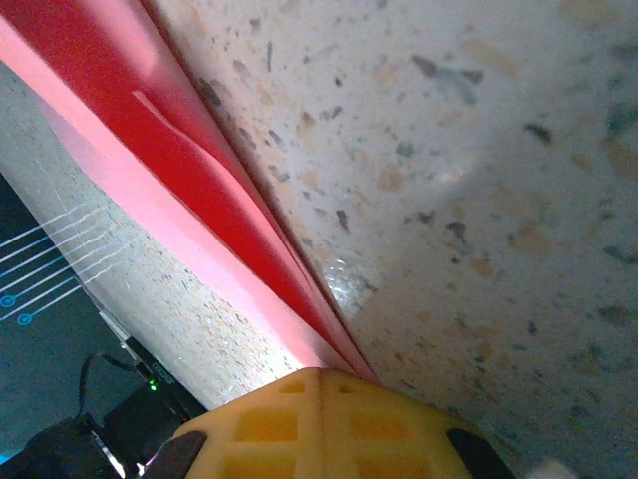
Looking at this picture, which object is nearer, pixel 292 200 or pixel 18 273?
pixel 292 200

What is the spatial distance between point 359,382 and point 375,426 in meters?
0.01

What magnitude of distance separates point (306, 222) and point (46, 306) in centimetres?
67.2

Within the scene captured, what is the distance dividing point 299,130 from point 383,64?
1.7cm

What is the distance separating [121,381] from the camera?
697mm

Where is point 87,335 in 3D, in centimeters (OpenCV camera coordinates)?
(-38.6, 15.2, 63.9)

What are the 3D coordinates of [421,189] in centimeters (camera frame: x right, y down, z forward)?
(1.1, -0.6, 4.4)

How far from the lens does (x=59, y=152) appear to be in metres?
0.17

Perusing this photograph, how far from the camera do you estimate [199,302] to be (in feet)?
0.47

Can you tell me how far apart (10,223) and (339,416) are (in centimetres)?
64.0

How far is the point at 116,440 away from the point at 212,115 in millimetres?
396

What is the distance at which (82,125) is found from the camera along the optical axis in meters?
0.07

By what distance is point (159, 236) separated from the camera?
12.0cm

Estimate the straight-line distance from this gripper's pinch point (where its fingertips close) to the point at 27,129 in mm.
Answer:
191

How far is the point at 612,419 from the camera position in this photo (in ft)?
0.14

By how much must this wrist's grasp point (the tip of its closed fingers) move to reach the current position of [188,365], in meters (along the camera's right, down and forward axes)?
(-0.091, 0.049, 0.172)

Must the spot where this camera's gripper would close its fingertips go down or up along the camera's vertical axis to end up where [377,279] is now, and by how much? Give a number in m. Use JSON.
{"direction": "up", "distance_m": 0.029}

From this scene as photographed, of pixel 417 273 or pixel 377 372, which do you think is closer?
pixel 417 273

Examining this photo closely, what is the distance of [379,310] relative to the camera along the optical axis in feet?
0.21

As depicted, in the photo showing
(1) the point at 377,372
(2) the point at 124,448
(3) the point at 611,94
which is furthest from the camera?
(2) the point at 124,448

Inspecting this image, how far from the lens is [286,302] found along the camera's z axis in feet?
0.25

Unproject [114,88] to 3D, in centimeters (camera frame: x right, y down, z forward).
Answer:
(-3.4, -2.5, 6.3)

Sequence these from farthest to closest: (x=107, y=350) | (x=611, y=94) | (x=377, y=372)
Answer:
(x=107, y=350) → (x=377, y=372) → (x=611, y=94)

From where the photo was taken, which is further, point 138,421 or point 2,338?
point 2,338

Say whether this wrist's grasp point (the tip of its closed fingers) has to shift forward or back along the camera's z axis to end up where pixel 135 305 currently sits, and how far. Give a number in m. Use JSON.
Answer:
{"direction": "forward", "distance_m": 0.191}

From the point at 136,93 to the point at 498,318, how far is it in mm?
64

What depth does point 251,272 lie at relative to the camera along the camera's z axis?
76 mm
